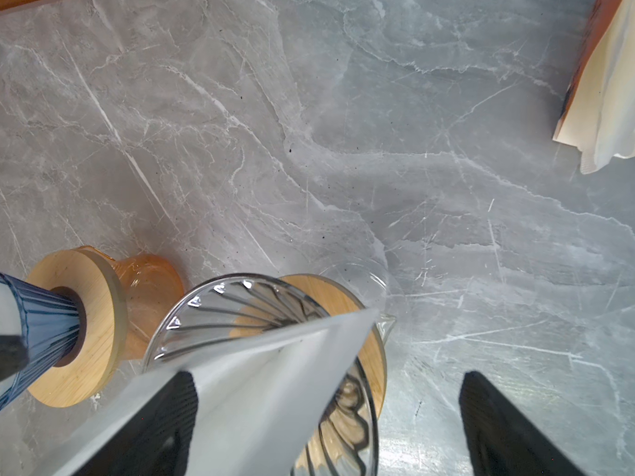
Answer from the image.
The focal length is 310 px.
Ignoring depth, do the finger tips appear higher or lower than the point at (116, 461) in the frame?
Higher
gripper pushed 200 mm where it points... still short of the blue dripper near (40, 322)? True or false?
False
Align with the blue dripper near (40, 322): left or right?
left
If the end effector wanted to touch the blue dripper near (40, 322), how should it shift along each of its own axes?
Left: 201 mm, then down: 74 mm, then forward: 100 mm
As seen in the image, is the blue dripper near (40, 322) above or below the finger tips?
Above
